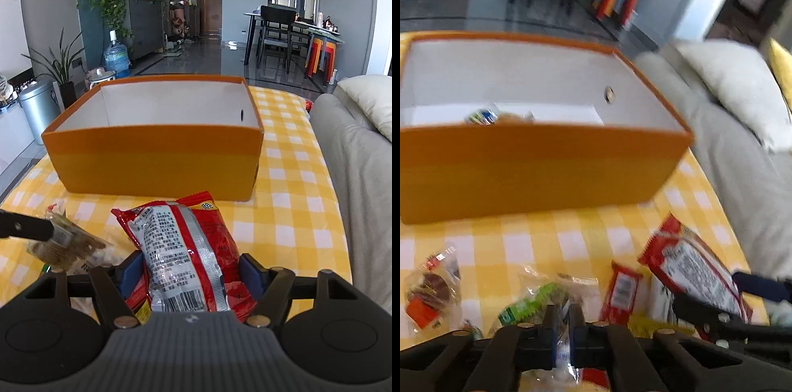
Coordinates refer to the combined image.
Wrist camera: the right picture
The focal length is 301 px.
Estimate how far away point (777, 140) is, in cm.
61.6
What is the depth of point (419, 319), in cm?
19.8
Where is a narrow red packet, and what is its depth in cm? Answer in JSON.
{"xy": [620, 297], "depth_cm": 26.9}
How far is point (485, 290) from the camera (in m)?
0.252
